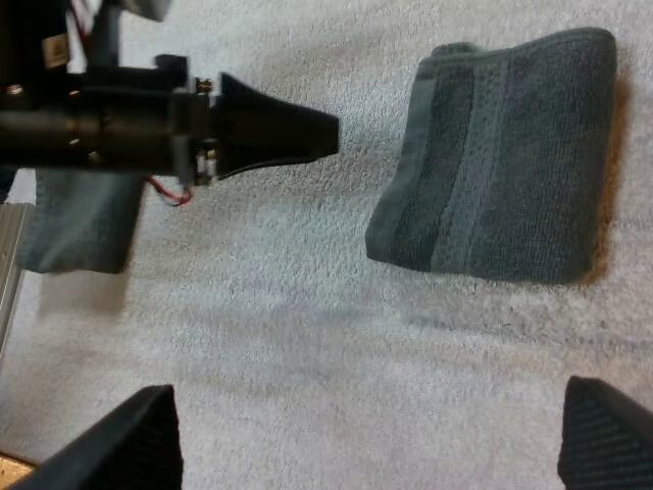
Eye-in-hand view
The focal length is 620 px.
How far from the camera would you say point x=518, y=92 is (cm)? 37.3 cm
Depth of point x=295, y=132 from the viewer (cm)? 32.0 cm
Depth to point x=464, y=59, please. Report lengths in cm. 40.2 cm
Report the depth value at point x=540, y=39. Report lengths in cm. 37.0 cm
